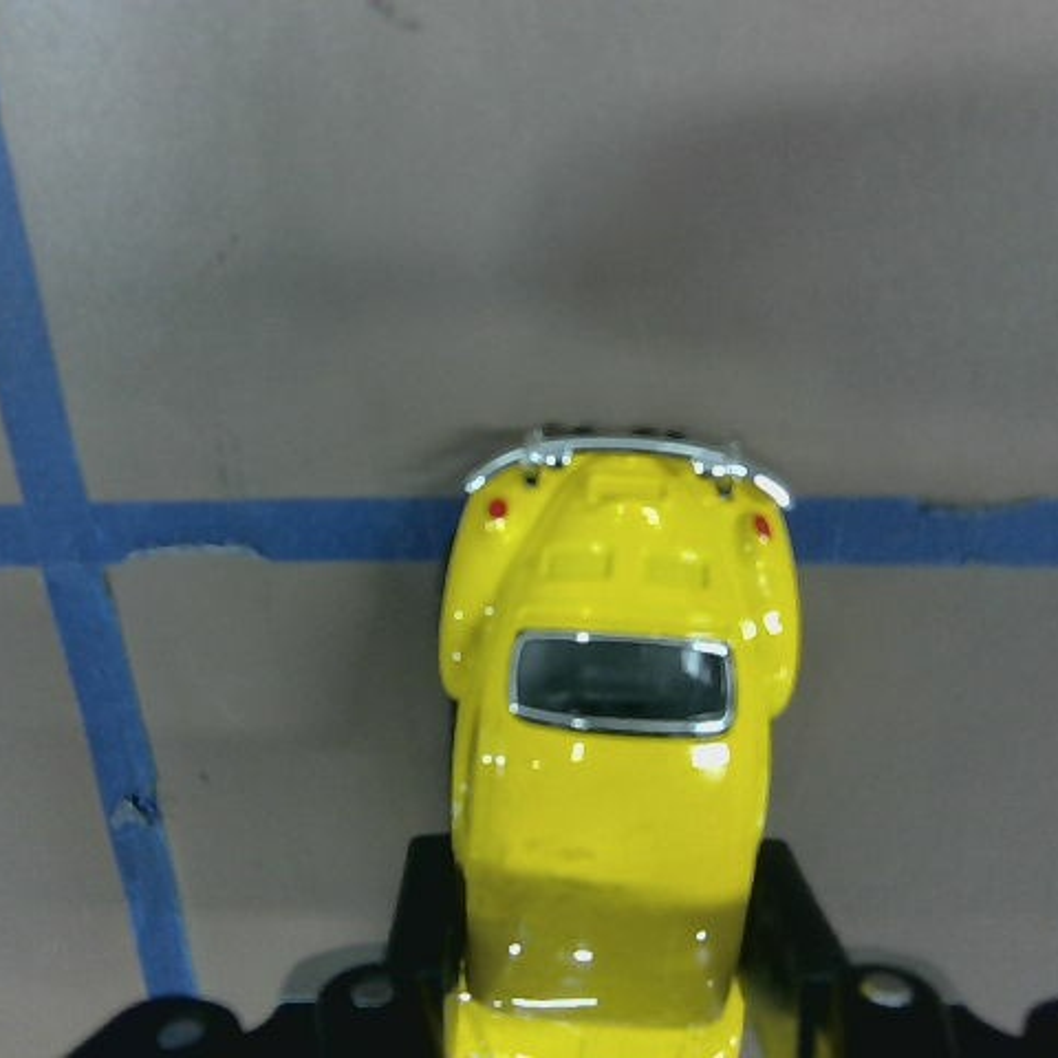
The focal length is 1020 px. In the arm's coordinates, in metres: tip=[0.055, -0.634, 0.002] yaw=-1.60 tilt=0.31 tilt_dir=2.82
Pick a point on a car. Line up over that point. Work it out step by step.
Car: pixel (620, 750)
Going straight down, the gripper lands at: (594, 898)
Gap right in the picture ≈ 0.002 m
Gap up in the picture ≈ 0.040 m
Picture right, in the arm's axes = (cos(yaw), sin(yaw)) = (cos(-1.60), sin(-1.60)) = (-0.029, -1.000)
Picture up, in the arm's axes = (-sin(yaw), cos(yaw)) = (1.000, -0.029)
Move = gap right · picture right + gap up · picture up = 0.002 · (-0.029, -1.000) + 0.040 · (1.000, -0.029) = (0.040, -0.003) m
Goal = tip + move = (0.055, -0.634) + (0.040, -0.003) = (0.095, -0.637) m
Distance to move = √(0.040² + (-0.003)²) = 0.040 m
Lined up already (within 0.02 m)? 0.040 ≥ 0.02, so no
